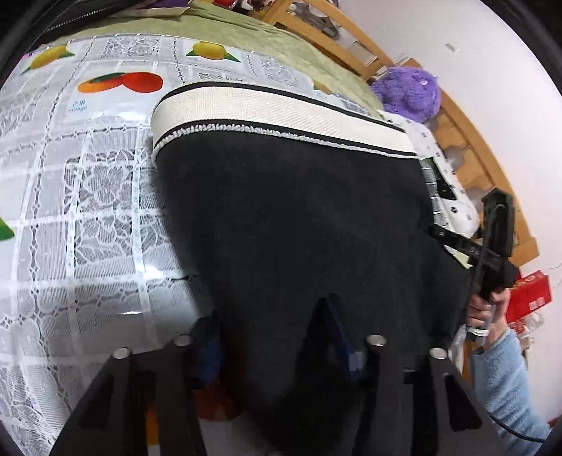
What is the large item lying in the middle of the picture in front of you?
a black garment with a cream waistband

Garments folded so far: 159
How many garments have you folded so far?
159 garments

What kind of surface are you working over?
a table with a fruit-print cover

How far off is the purple plush toy at (408, 92) from whoever took this picture? Reply in plain English.
Its depth is about 82.7 cm.

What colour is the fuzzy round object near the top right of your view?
The fuzzy round object is purple.

